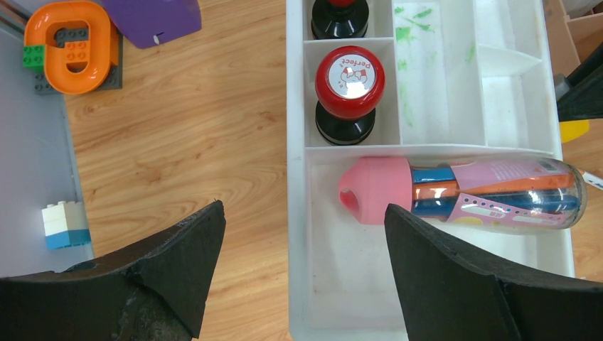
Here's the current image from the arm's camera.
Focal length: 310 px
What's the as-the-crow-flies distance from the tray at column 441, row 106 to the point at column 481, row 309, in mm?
181 mm

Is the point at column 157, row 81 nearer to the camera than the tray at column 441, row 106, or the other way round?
the tray at column 441, row 106

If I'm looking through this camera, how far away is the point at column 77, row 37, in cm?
45.0 cm

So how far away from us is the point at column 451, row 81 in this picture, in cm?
21.8 cm

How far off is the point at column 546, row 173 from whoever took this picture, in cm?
16.8 cm

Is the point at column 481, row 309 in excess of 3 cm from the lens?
yes

